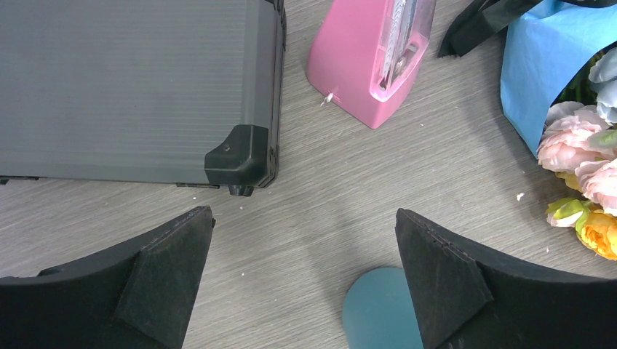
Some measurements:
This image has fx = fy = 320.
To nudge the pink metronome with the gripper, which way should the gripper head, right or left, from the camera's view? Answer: right
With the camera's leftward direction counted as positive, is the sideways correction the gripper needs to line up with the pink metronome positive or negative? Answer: negative
